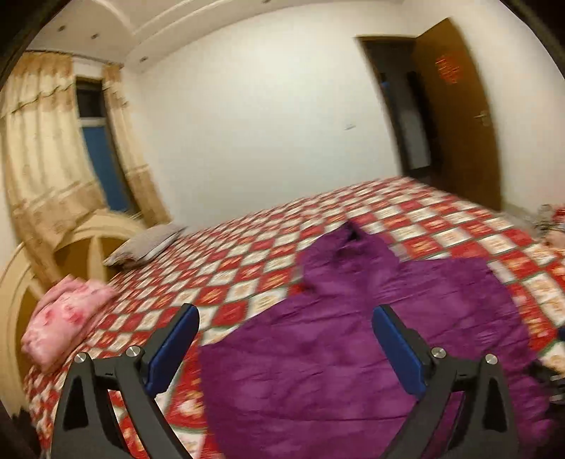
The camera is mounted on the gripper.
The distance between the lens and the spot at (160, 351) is 6.7cm.
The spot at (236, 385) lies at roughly 25.2cm from the camera.
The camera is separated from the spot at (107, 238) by 115.4cm.
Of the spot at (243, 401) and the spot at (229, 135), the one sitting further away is the spot at (229, 135).
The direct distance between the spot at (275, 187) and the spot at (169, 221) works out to 108.4cm.
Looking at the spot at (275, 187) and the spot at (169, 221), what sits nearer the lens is the spot at (169, 221).
